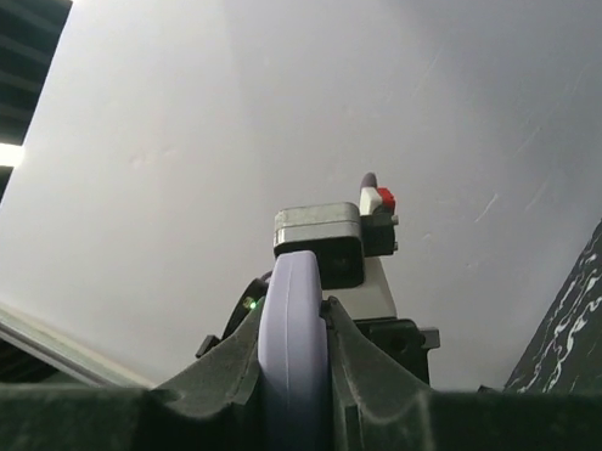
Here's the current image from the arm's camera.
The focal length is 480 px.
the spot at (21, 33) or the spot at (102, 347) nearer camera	The spot at (102, 347).
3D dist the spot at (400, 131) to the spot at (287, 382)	722mm.
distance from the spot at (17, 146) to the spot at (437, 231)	2396mm.
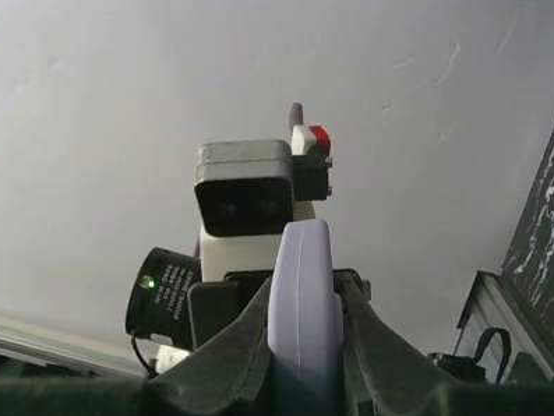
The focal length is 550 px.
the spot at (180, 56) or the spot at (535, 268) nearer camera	The spot at (535, 268).
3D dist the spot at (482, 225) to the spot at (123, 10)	573mm.
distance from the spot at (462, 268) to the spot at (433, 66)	289mm.
